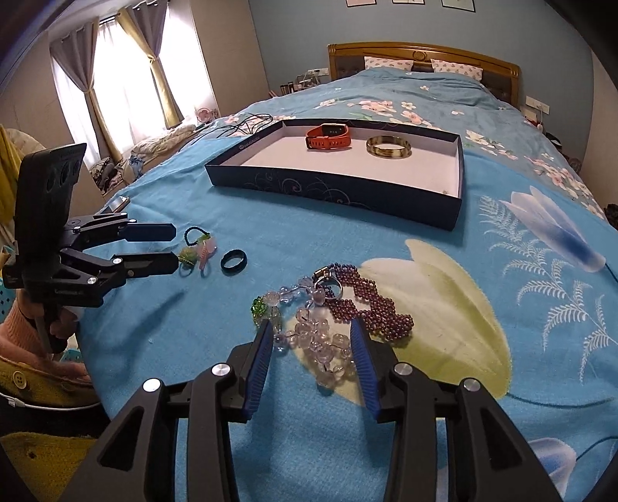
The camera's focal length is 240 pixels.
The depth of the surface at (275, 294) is 15.7 centimeters.
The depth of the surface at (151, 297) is 17.3 centimeters.
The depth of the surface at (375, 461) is 8.1 centimeters.
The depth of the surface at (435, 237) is 16.9 centimeters.
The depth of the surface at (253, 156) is 33.6 centimeters.
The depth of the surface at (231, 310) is 15.4 centimeters.
